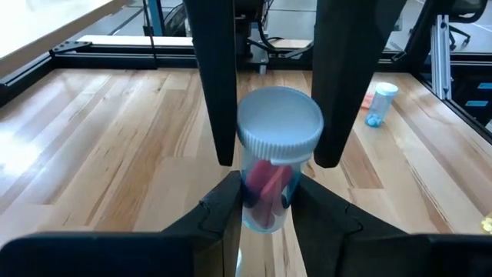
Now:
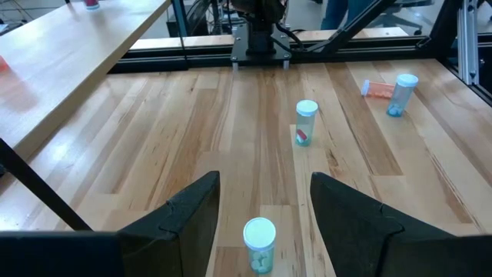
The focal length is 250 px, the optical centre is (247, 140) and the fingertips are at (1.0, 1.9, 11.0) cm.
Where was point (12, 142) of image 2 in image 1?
out of view
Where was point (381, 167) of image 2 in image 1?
[361, 179]
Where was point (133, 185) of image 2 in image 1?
[74, 193]
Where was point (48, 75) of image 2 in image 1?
out of view
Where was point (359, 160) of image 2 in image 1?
[338, 171]
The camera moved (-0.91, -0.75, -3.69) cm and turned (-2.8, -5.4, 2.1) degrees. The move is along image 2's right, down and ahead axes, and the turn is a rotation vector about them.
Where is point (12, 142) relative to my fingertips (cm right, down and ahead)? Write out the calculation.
Match in image 1: out of view, so can't triangulate
Depth by eye ≈ 16.7 cm
Right of the camera ≈ -15.9 cm
Down from the camera ≈ 0.1 cm
Offset = (right, down, depth) - fingertips = (-15.9, 0.1, 16.7) - (1.0, 1.9, 11.0) = (-16.9, -1.8, 5.7) cm
Between the fingers? no
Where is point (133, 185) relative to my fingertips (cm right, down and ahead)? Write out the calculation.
Match in image 1: (74, 193)
Lens distortion: small
Corrected for the turn = (74, 193) rotated by (2.8, 5.4, -2.1) degrees = (110, 183)
Shift in x = 110 - 133 = -23 px
Pixels from centre = 110 - 247 = -137 px
Depth = (focal length · move right - pixels from centre · move ahead) / shift = (250 · (-0.91) - (-137) · (-3.69)) / (-23) = (-227.5 - 505.53) / (-23) = -733.03 / (-23) = 31.9 cm
Right of the camera ≈ -14.7 cm
Down from the camera ≈ 5.7 cm
Offset = (right, down, depth) - fingertips = (-14.7, 5.7, 31.9) - (1.0, 1.9, 11.0) = (-15.7, 3.8, 20.9) cm
Between the fingers? no
